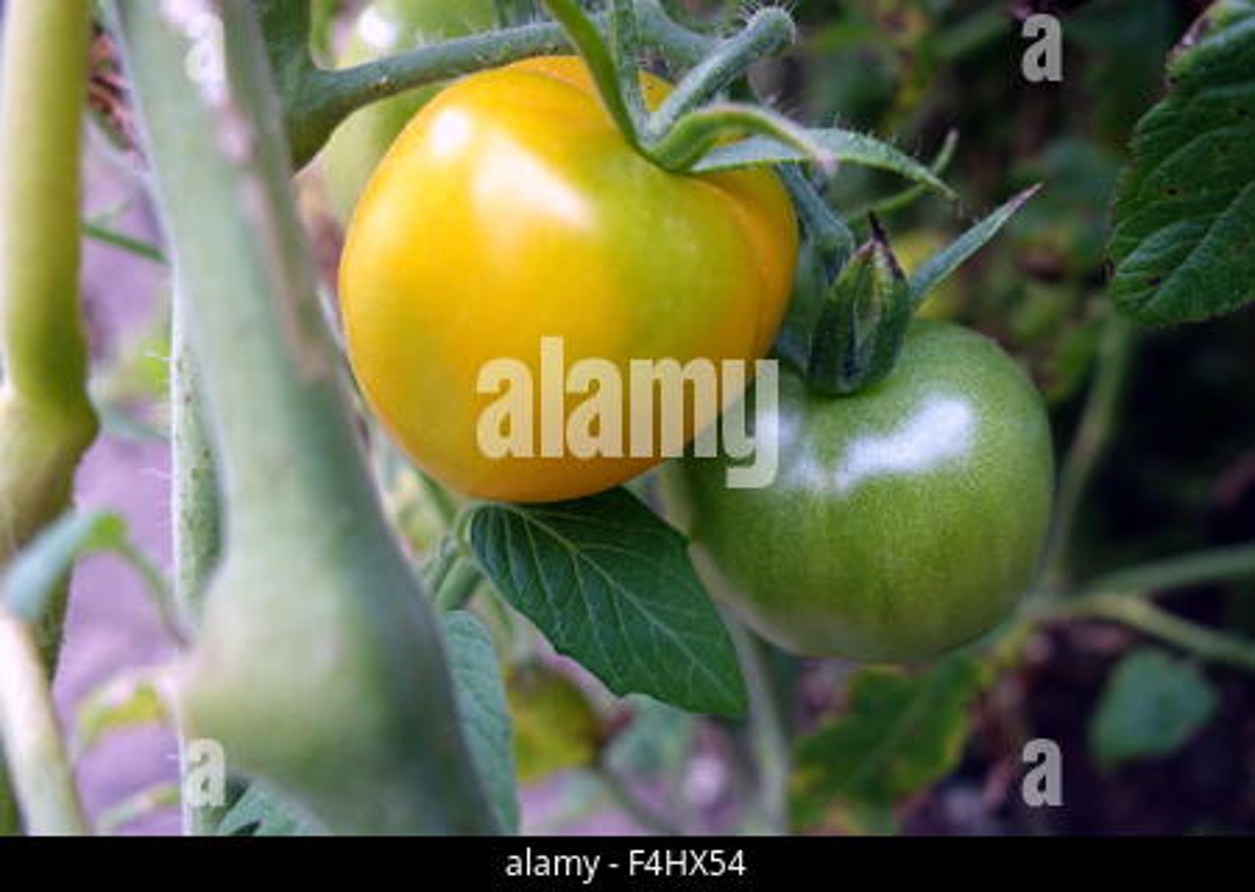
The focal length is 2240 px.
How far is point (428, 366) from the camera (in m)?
0.286
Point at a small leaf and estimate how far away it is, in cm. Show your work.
Location: (612, 597)
Edges: (486, 505), (743, 695)
Size in the image = sqrt((743 - 486)**2 + (695 - 505)**2) = 320 px
Actual size ~ 4.5 cm
Distance = focal length * actual size / size in the image = 2240 * 4.5 / 320 = 31.5 cm
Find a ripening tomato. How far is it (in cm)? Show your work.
Location: (548, 268)
Edges: (347, 335), (787, 196)
Size in the image = sqrt((787 - 347)**2 + (335 - 196)**2) = 461 px
Actual size ~ 5.9 cm
Distance = focal length * actual size / size in the image = 2240 * 5.9 / 461 = 28.7 cm
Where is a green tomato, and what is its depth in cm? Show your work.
Location: (882, 505)
Edges: (715, 595), (1047, 422)
Size in the image = sqrt((1047 - 715)**2 + (595 - 422)**2) = 374 px
Actual size ~ 5.5 cm
Distance = focal length * actual size / size in the image = 2240 * 5.5 / 374 = 32.9 cm
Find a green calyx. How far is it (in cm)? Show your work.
Location: (863, 299)
Edges: (787, 360), (1036, 188)
Size in the image = sqrt((1036 - 787)**2 + (360 - 188)**2) = 303 px
Actual size ~ 4.5 cm
Distance = focal length * actual size / size in the image = 2240 * 4.5 / 303 = 33.3 cm
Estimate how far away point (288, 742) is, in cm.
21.6
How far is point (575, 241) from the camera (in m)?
0.280
